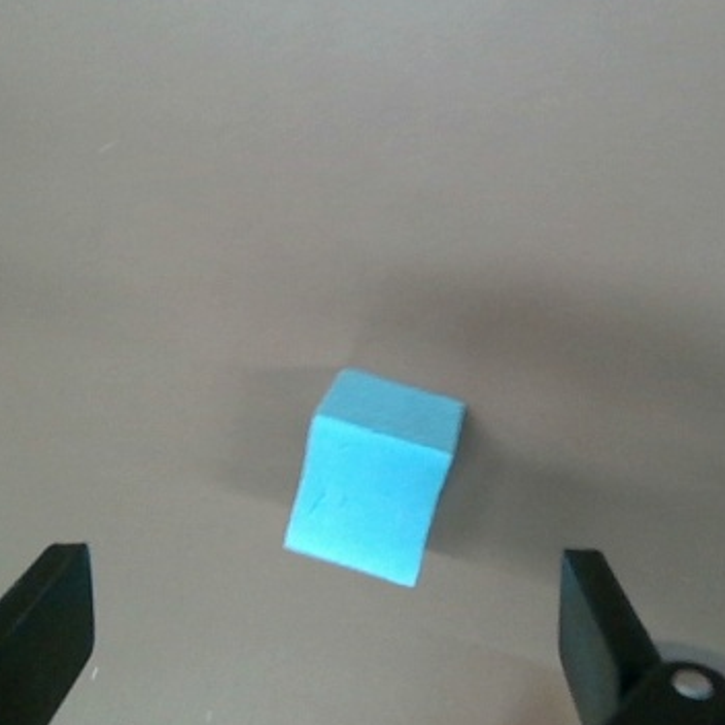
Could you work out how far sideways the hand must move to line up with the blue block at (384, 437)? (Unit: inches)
Right: 0.5 inches

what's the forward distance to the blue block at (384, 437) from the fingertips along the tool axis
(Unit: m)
0.155 meters

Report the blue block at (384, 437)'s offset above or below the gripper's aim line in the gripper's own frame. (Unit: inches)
Down: 0.9 inches

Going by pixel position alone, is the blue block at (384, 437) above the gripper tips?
Yes

